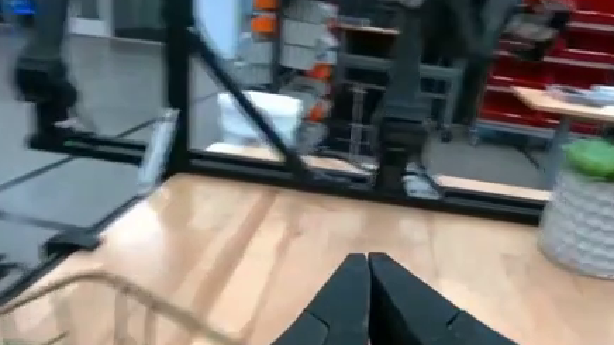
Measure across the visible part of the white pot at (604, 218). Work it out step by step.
Actual size ≈ 12.0 cm
Edge pixels: (593, 275), (613, 185)
Size in pixels = √((613 - 593)² + (275 - 185)²) = 92 px
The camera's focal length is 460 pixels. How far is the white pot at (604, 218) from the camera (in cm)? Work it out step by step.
Depth = focal length × actual size / size in pixels = 460 × 12.0 / 92 = 60.0 cm
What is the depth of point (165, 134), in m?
0.718
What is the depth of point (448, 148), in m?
4.133
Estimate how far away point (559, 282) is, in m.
0.573
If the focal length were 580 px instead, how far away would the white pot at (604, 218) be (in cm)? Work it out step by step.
Depth = focal length × actual size / size in pixels = 580 × 12.0 / 92 = 75.7 cm
